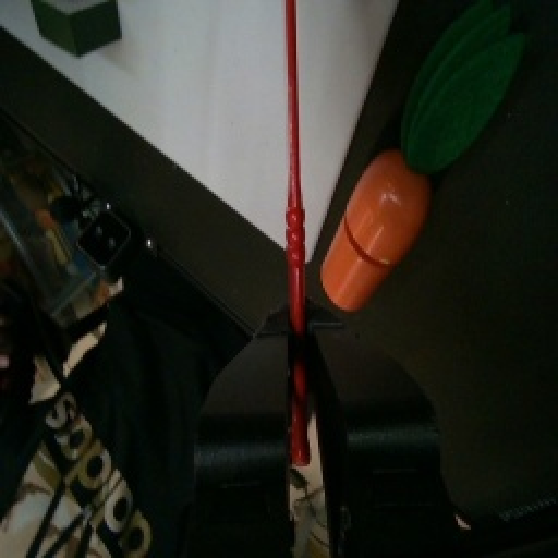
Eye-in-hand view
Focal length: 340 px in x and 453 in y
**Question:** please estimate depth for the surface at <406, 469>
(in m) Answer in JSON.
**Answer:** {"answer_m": 0.071}

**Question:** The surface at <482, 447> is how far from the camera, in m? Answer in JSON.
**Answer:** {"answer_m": 0.240}

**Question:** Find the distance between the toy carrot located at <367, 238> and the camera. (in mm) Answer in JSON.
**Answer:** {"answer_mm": 174}

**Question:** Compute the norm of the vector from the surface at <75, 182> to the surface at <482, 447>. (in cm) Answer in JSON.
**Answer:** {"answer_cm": 44.1}

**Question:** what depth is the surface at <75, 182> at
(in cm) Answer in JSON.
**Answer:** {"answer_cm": 38.6}

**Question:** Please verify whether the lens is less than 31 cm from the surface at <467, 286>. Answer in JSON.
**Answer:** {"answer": true}

